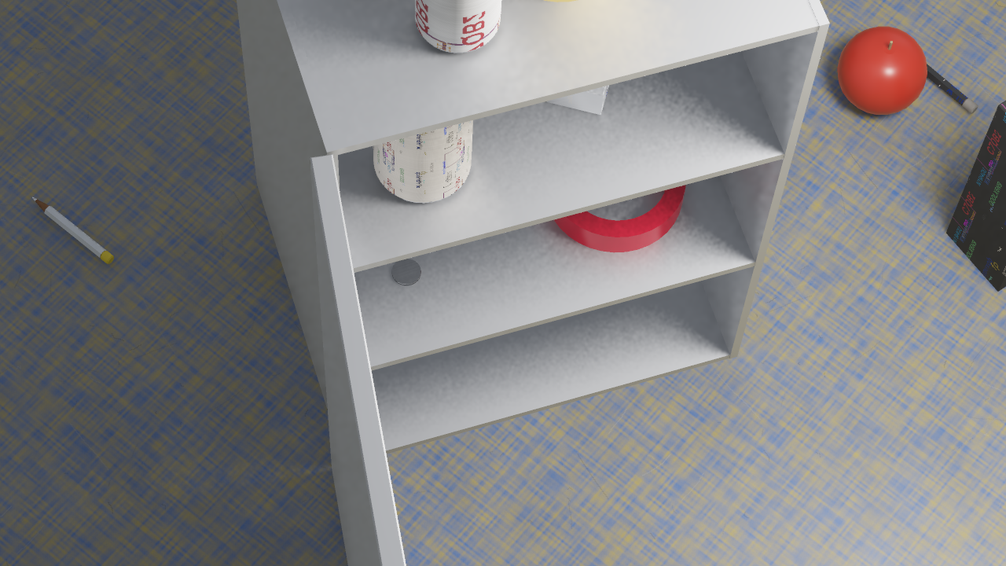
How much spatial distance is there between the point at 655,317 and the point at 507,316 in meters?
0.22

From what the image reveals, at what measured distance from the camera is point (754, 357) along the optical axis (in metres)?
1.99

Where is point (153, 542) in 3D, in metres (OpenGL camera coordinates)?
(-0.267, -0.199, -1.901)

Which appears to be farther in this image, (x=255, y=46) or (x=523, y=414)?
(x=523, y=414)

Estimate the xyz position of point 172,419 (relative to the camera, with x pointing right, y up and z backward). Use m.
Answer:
(-0.259, -0.107, -1.948)

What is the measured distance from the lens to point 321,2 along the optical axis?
154.8 cm

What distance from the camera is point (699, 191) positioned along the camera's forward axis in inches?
73.42

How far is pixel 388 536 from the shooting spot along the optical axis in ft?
4.56

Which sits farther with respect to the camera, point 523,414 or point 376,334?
point 523,414

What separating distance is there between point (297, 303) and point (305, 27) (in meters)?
0.46

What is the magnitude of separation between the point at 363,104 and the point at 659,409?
1.767 ft

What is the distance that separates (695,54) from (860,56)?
0.54 m

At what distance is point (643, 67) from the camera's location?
5.036 feet

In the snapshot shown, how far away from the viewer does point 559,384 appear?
1.97 metres

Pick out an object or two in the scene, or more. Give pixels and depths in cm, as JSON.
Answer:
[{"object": "pencil", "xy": [75, 232], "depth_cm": 201.1}]

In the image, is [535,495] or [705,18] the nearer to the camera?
[705,18]

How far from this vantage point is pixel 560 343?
1982 millimetres

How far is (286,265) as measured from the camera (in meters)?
1.98
